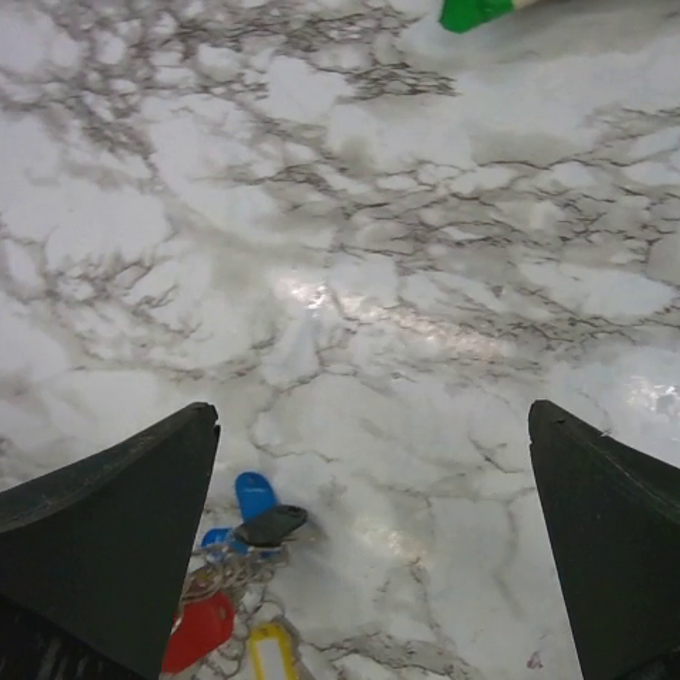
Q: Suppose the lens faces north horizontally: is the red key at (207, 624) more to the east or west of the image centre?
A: west
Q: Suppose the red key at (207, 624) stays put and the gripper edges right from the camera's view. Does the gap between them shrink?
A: no
